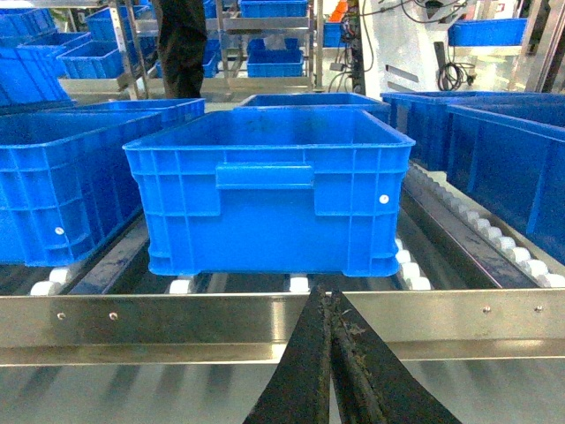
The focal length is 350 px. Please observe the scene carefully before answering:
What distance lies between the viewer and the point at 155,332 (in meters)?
0.415

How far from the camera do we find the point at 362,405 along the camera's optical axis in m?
0.067

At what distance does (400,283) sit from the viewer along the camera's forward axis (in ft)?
1.449

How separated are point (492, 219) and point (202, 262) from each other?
1.673ft

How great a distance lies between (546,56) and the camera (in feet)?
3.419

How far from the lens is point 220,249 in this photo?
0.432 metres

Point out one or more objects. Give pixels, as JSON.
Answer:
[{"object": "person", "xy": [181, 44]}, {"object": "rail", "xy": [177, 320]}]

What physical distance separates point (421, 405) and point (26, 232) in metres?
0.525

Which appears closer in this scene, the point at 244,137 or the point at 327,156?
the point at 327,156

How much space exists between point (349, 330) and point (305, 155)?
0.311 meters

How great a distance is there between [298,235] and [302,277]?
0.059m

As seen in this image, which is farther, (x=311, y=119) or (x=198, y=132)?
(x=311, y=119)

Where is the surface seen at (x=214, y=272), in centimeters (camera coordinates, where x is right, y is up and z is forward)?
(-9.3, -6.8, 44.5)

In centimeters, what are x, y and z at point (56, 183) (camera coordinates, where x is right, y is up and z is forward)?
(-28.6, 4.4, 43.7)

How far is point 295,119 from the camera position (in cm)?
78.4

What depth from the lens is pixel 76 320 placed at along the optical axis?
0.398m

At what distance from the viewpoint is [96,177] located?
50.7 cm

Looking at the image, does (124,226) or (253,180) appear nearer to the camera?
(253,180)
